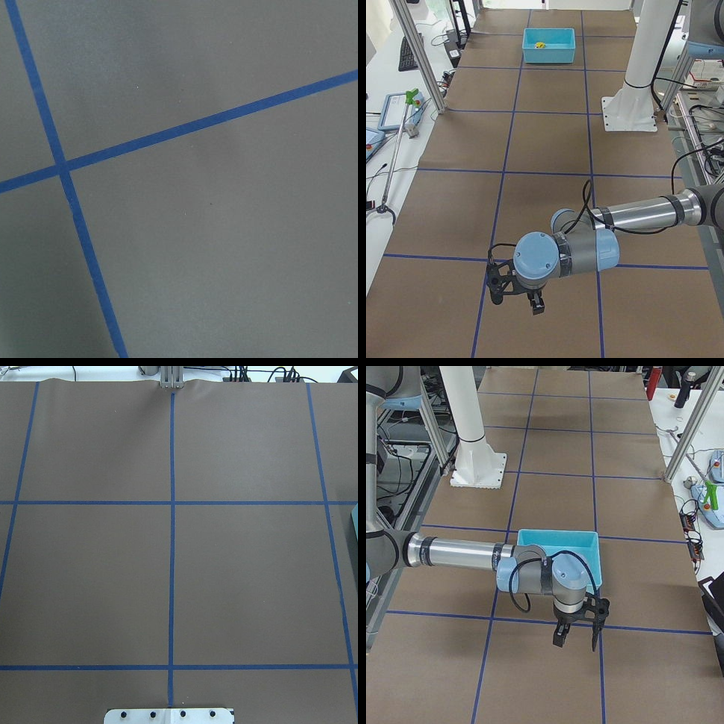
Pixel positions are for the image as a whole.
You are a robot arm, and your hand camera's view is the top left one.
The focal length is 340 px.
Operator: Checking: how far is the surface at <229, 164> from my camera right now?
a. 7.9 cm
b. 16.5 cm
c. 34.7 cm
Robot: c. 34.7 cm
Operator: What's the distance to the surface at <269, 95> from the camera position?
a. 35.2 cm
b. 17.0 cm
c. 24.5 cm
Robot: a. 35.2 cm
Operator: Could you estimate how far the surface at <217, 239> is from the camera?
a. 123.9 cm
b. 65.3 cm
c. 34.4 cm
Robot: c. 34.4 cm
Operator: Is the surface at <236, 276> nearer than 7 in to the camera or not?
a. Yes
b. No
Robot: b. No
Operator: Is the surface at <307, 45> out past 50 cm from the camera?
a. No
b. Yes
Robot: a. No
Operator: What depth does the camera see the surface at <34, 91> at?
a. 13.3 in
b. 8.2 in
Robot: a. 13.3 in
